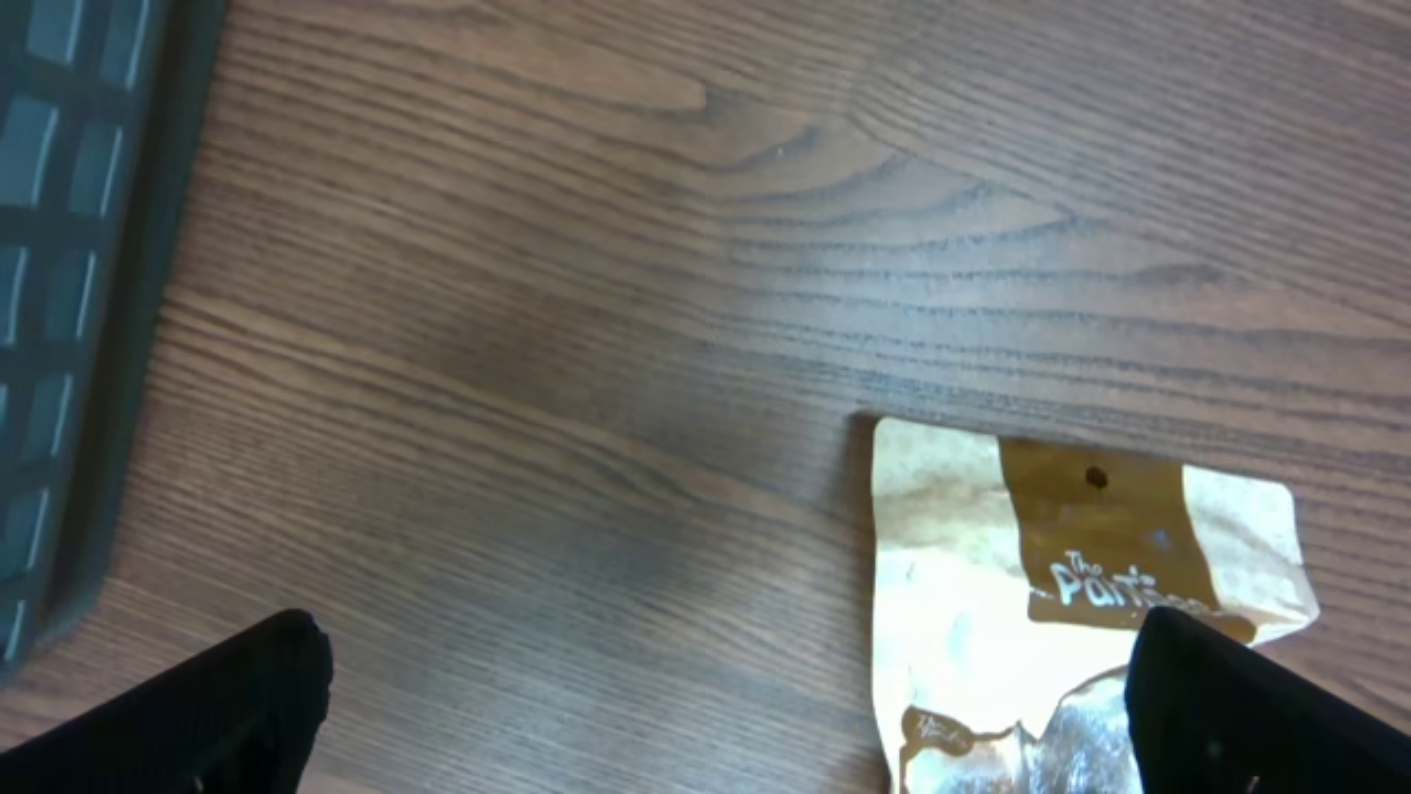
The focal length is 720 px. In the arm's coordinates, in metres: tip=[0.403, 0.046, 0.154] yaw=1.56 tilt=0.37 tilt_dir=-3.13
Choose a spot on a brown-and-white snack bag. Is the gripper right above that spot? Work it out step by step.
Brown-and-white snack bag: at (1046, 539)
Going straight down, the gripper lands at: (711, 453)
Gap right in the image: about 0.112 m
Gap up in the image: about -0.025 m
Image right, in the arm's axes = (cos(yaw), sin(yaw)) = (cos(1.56), sin(1.56)) = (0.011, 1.000)
Image up, in the arm's axes = (-sin(yaw), cos(yaw)) = (-1.000, 0.011)
Move = gap right * image right + gap up * image up = 0.112 * (0.011, 1.000) + (-0.025) * (-1.000, 0.011) = (0.026, 0.112) m
Target = tip + move = (0.403, 0.046) + (0.026, 0.112) = (0.429, 0.158) m
Distance to move = sqrt(0.026^2 + 0.112^2) = 0.115 m
Lined up (within 0.02 m)? 0.115 >= 0.02, so no
